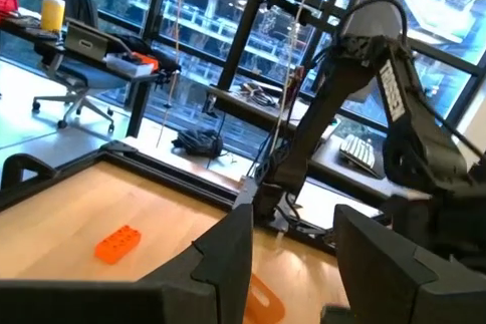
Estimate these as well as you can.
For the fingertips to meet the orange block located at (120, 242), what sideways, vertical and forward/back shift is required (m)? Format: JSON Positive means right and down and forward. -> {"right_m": -0.219, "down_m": 0.216, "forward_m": 0.313}
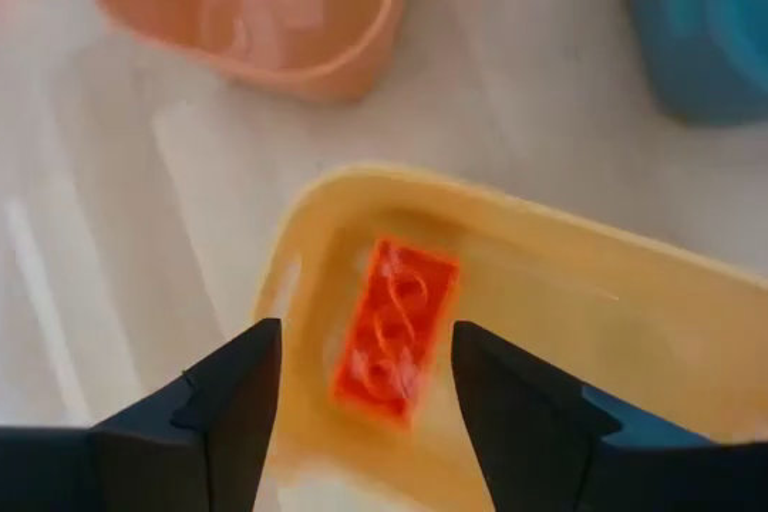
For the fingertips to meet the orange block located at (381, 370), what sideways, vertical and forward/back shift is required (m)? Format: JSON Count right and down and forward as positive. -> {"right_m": 0.013, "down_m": 0.055, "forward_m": 0.071}
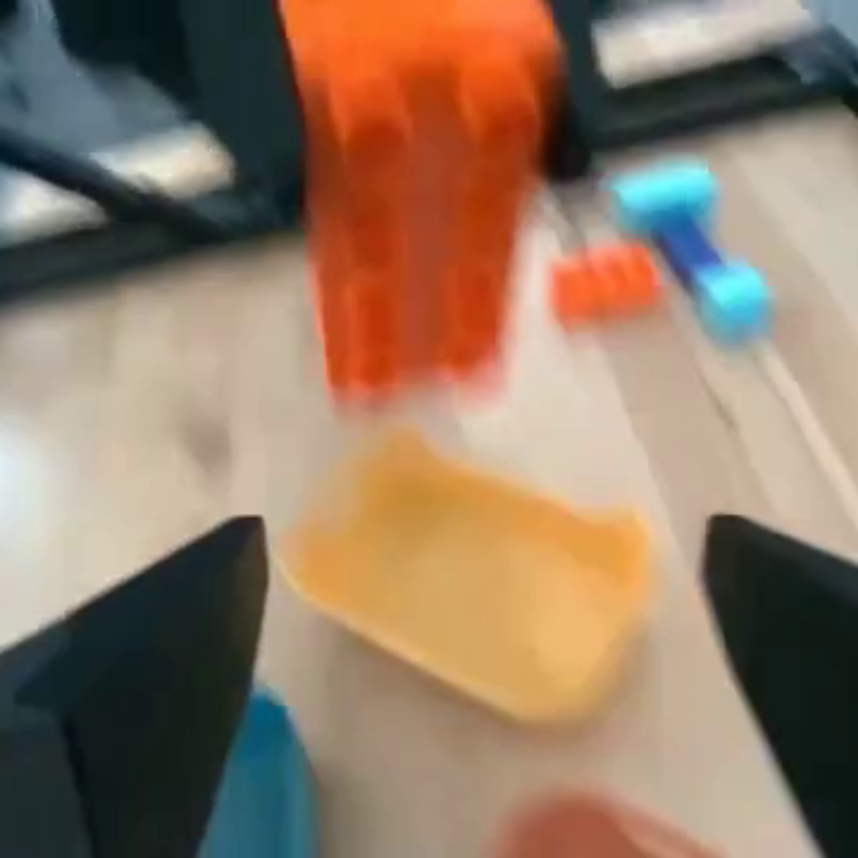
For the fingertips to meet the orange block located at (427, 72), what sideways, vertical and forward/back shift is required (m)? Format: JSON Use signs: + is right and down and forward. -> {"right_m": -0.009, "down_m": -0.062, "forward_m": 0.001}
